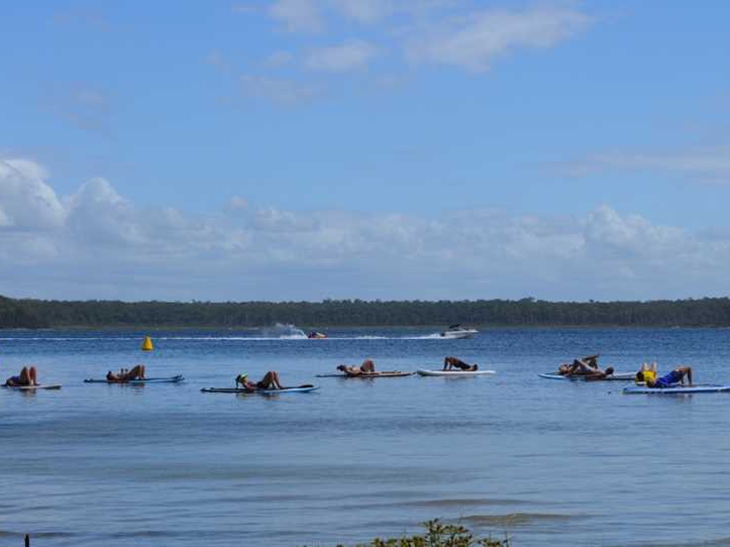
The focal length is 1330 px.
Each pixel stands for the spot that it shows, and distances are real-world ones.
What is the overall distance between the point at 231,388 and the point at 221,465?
108ft

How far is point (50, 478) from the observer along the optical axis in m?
27.4

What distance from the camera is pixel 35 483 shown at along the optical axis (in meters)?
26.6

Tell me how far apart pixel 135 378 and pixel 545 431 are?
3346cm

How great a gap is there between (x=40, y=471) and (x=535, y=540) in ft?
42.8

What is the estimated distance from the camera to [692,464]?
28.8m

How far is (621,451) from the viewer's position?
31.8 metres

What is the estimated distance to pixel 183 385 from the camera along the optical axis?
66.5 m

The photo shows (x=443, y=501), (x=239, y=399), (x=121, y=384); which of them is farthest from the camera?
(x=121, y=384)

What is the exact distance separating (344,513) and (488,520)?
8.11 ft

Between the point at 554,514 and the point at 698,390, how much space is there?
106ft

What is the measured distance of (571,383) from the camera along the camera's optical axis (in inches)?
2526

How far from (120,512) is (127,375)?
145 feet

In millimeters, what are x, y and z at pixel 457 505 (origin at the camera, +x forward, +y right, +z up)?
(23365, 1629, -4064)

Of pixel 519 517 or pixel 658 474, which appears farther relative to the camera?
pixel 658 474

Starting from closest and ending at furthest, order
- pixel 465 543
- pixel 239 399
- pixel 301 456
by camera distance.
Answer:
1. pixel 465 543
2. pixel 301 456
3. pixel 239 399

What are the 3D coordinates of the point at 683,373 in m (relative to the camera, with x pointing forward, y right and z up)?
(54.11, 12.91, -4.08)

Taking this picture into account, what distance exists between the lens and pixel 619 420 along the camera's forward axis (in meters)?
41.7

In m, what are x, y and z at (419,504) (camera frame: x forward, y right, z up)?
(23.49, 0.96, -4.07)

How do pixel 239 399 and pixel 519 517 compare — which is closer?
pixel 519 517

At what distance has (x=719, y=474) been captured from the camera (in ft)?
88.2

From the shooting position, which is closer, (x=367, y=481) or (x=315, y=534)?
(x=315, y=534)

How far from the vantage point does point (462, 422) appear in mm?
41104
